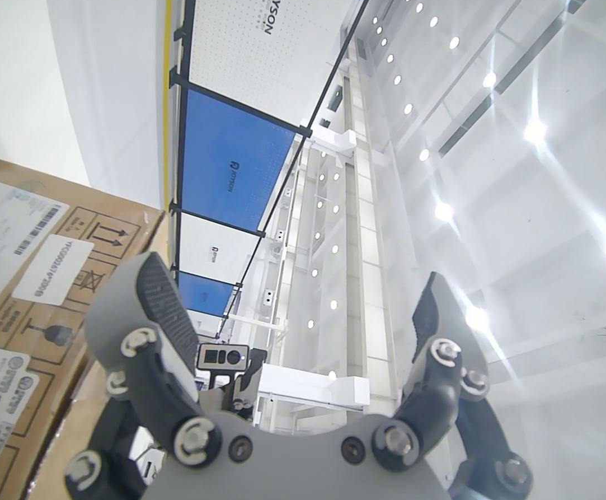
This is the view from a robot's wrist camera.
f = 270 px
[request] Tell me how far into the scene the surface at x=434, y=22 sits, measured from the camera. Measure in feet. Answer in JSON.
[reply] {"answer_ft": 19.1}
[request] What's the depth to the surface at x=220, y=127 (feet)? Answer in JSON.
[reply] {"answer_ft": 7.7}
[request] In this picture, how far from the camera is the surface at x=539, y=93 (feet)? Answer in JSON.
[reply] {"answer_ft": 12.3}
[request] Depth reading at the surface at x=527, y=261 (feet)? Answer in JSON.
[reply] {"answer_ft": 11.9}
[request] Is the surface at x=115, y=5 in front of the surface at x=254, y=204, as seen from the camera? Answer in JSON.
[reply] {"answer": true}
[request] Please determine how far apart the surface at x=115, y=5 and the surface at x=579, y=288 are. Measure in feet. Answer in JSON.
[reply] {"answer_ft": 16.0}
